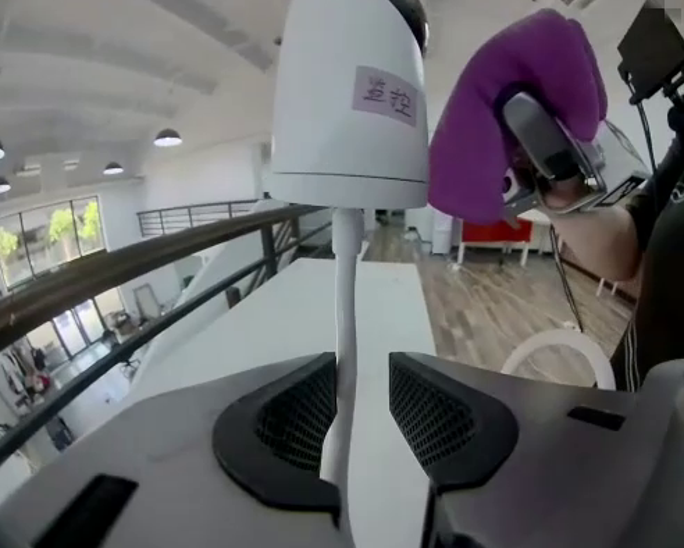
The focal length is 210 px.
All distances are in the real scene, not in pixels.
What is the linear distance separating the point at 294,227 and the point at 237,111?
3.077 metres

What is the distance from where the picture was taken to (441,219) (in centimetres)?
322.5

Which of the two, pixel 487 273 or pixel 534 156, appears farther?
pixel 487 273

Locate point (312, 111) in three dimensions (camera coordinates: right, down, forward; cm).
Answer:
(-1.5, -7.0, 7.6)

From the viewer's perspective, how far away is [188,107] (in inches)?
146.03

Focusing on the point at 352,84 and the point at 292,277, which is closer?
the point at 352,84

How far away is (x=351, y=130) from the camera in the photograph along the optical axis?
0.077 metres

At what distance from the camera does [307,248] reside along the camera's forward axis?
3935mm

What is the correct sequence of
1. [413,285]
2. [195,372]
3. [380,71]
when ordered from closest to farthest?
1. [380,71]
2. [195,372]
3. [413,285]

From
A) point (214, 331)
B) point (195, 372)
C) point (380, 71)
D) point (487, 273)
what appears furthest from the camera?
point (487, 273)

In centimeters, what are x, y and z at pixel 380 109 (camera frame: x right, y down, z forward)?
(1.6, -7.2, 7.5)

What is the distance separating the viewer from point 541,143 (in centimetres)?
8.1

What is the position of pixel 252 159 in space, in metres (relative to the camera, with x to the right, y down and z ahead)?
(-2.097, -2.555, 4.228)

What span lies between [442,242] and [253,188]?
426.9 cm

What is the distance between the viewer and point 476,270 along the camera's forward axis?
2749 millimetres

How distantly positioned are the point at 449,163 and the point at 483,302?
2419mm

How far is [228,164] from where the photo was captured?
14.398 ft

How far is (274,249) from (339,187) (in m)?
1.060

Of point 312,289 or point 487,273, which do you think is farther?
point 487,273

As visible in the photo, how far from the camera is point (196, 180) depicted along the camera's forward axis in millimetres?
4709

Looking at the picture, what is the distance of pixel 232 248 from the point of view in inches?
99.61

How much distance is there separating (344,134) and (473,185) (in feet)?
0.355

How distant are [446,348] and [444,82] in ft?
13.726
